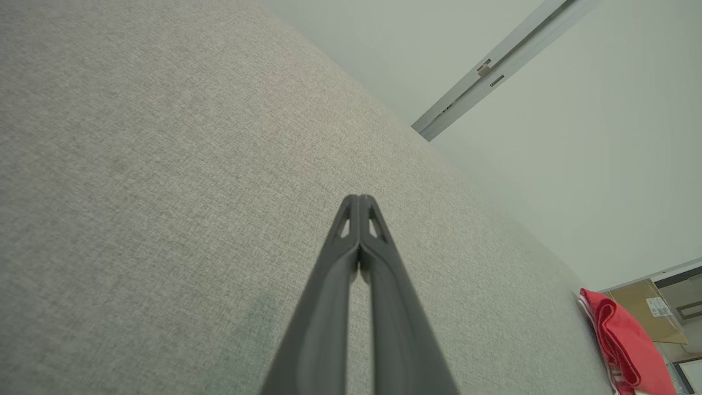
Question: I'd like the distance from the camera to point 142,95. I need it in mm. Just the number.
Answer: 170

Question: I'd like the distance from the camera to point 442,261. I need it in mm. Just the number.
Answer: 260

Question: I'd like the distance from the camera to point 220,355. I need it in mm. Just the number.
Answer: 127

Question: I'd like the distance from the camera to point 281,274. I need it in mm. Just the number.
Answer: 162

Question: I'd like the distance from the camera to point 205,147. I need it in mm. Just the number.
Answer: 176

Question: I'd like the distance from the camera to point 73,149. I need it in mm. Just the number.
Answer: 132

